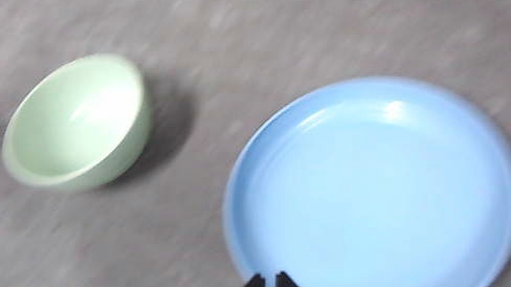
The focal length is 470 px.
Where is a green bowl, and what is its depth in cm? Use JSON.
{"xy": [76, 132], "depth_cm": 47.5}
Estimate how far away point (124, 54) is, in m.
0.524
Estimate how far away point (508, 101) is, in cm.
36.0
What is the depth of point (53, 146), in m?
0.469
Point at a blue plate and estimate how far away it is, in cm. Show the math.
Position in the image: (377, 190)
Edge pixels: (243, 149), (507, 259)
Span in the image = √((507 - 243)² + (259 - 149)²) = 286 px
Physical span ≈ 20.2 cm
Depth = focal length · physical span / span in the image = 470 · 20.2 / 286 = 33.2 cm
